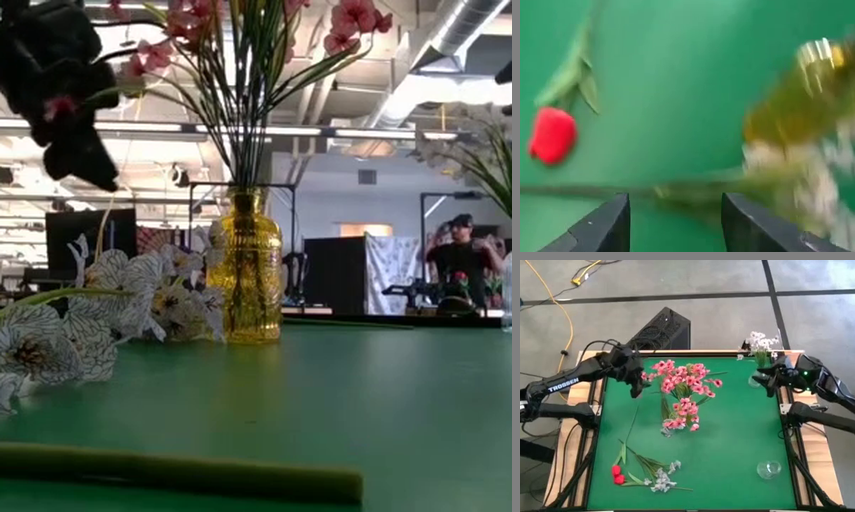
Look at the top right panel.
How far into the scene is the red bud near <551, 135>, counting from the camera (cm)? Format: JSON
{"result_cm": 25.5}
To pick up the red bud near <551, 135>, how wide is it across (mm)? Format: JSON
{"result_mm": 34}
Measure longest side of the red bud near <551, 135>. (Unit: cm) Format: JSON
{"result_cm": 4.8}
